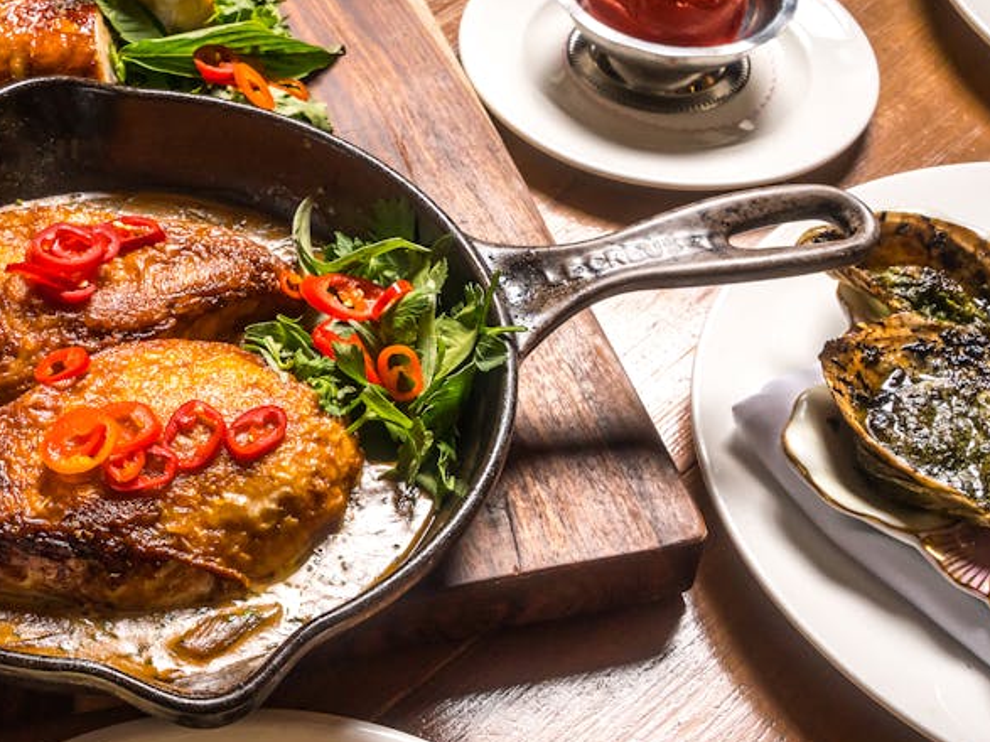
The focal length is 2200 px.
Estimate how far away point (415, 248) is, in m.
0.762
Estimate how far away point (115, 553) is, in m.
0.683
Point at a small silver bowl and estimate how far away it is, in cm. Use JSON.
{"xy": [656, 54], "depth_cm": 86.8}
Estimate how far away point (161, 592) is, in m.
0.687
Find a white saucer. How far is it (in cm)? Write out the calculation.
Pixel: (667, 147)
Edges: (461, 61), (866, 118)
Size in the image = sqrt((866 - 461)**2 + (118 - 61)**2) = 409 px
True size ~ 16.7 cm
Distance from the camera = focal length * true size / size in the image = 2200 * 16.7 / 409 = 89.8 cm
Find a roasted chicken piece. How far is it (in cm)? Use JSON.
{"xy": [135, 532], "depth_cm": 68.5}
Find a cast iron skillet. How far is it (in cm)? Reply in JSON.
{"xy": [216, 171], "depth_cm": 82.0}
